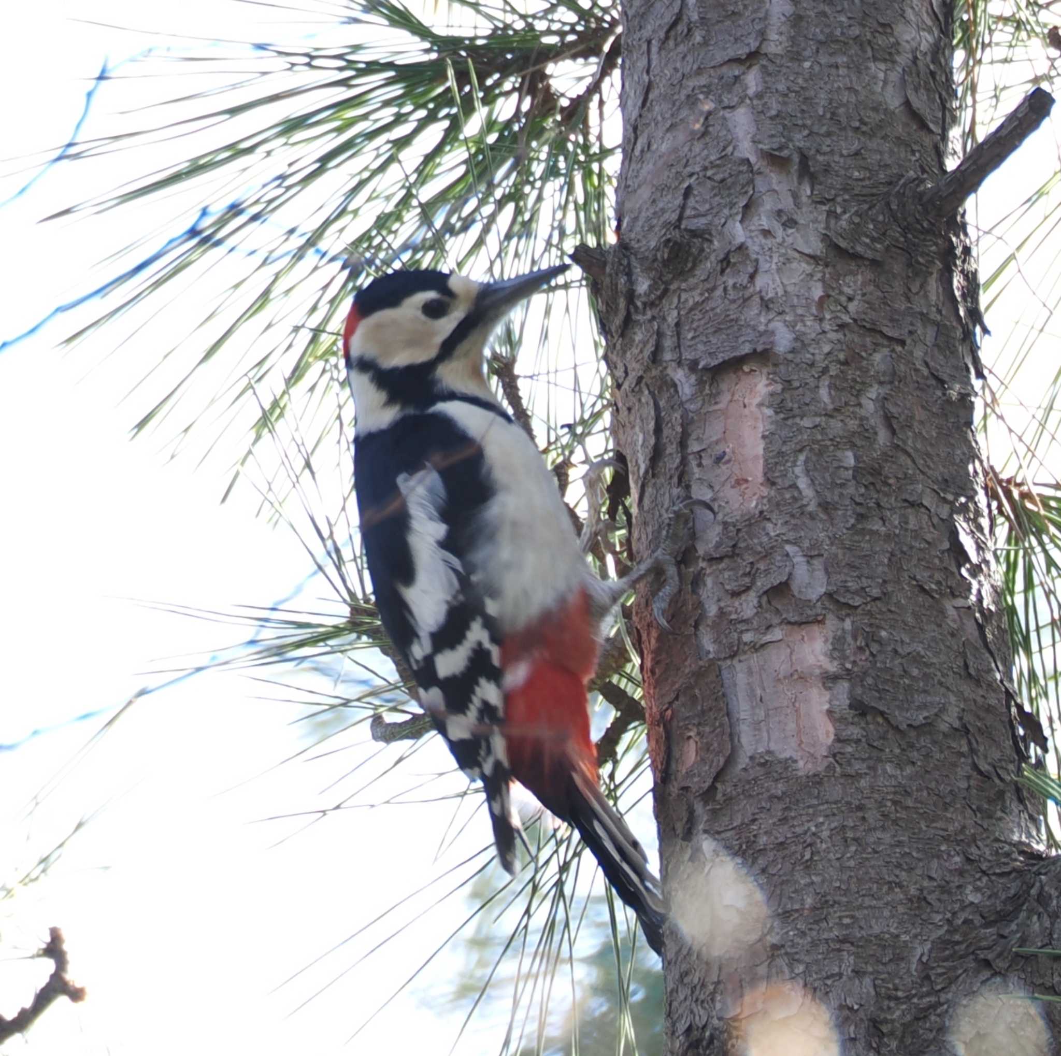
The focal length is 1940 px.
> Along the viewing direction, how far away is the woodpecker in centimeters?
59.2
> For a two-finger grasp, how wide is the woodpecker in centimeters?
8.9
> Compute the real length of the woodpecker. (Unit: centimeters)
21.8
